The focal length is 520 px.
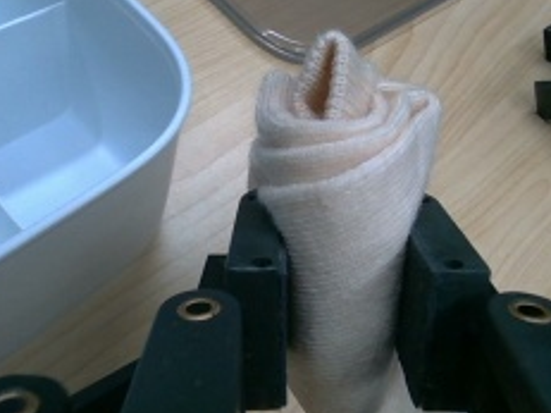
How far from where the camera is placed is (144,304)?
191 millimetres

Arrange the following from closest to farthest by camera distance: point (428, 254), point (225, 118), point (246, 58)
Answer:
point (428, 254), point (225, 118), point (246, 58)

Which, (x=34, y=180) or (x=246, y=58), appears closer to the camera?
(x=34, y=180)

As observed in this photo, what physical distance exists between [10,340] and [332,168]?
0.129 m

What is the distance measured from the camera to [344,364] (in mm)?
90

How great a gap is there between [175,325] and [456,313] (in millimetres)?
40

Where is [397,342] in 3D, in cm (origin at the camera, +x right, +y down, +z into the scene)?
(2.2, 2.4, 9.1)

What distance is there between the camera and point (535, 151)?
28.2 cm

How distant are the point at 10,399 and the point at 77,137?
0.172 m

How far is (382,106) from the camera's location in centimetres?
8.8

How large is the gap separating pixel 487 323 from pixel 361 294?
0.073ft

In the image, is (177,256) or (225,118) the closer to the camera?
(177,256)

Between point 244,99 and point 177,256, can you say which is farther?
point 244,99

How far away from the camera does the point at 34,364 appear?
0.172m

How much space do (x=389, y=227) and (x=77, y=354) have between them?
135 millimetres

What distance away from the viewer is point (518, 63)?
0.318 meters

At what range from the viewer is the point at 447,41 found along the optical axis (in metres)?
0.311

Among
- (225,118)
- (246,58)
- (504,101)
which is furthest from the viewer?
(504,101)

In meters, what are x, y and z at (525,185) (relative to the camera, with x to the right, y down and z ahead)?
(0.131, -0.011, 0.267)

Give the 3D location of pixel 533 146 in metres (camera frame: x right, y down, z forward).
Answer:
(0.143, -0.033, 0.283)

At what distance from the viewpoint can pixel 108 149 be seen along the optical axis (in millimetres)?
213

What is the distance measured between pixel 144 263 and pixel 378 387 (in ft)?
0.412

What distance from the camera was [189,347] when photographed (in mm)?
64
